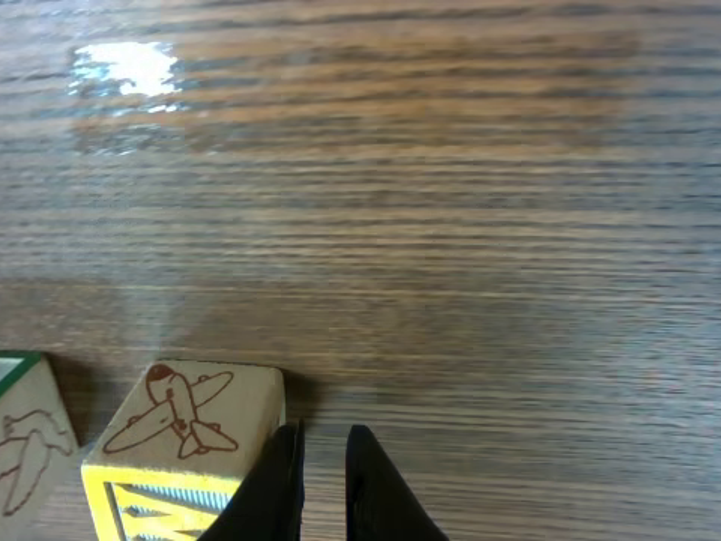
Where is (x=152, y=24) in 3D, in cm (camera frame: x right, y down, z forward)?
(-3.3, -3.9, 7.5)

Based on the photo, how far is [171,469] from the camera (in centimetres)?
8.0

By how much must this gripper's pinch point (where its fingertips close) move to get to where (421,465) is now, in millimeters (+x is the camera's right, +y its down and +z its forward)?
(21, 10, 18)

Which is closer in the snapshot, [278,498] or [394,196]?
[278,498]

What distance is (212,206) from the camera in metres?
0.088

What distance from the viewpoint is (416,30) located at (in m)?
0.074

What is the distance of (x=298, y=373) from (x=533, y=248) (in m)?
0.053

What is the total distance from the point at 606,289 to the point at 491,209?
0.027m

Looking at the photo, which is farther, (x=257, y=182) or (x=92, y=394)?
(x=92, y=394)

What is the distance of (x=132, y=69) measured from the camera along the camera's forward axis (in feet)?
0.255

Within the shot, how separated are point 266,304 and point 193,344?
0.064 feet

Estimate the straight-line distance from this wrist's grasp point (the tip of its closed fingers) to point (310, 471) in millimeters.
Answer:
25

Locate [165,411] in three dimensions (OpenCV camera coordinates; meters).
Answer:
(-0.037, 0.027, 0.091)

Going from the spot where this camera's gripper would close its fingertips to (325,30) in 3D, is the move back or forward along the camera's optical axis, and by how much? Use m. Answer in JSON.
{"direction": "back", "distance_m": 0.020}

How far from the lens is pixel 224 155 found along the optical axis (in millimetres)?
83

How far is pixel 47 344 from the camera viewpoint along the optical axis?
10.2 centimetres

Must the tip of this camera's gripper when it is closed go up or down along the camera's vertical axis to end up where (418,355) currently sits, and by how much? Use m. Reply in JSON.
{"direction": "up", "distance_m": 0.017}

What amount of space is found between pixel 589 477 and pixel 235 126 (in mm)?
105

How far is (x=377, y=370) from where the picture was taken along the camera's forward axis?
0.333 ft

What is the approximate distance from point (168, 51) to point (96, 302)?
0.053m

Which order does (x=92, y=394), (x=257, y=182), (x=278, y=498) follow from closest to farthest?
1. (x=278, y=498)
2. (x=257, y=182)
3. (x=92, y=394)

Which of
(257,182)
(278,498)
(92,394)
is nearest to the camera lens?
(278,498)

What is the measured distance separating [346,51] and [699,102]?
2.15 inches

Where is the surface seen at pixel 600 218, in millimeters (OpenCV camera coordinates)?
(41, -9, 86)

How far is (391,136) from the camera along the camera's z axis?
0.266 ft

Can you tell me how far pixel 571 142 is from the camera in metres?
0.081
